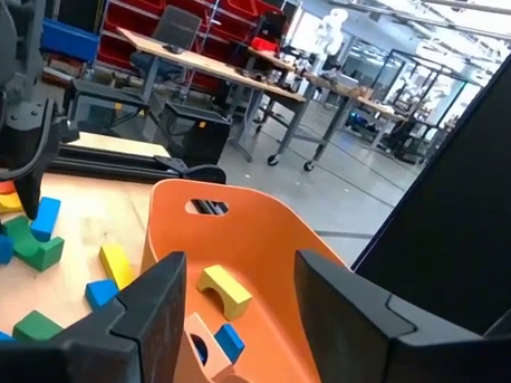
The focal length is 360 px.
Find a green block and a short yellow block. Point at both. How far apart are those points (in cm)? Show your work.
Green block: pixel (39, 252), depth ≈ 36.8 cm
Short yellow block: pixel (116, 264), depth ≈ 40.8 cm
Difference in the image plane ≈ 7.1 cm
Depth difference = 40.8 - 36.8 = 4.0 cm
Straight-line distance = sqrt(difference in the image plane^2 + depth difference^2) = sqrt(7.1^2 + 4.0^2) = 8.1 cm
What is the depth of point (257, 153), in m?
3.62
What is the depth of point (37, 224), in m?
0.41
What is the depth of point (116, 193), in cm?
56.3
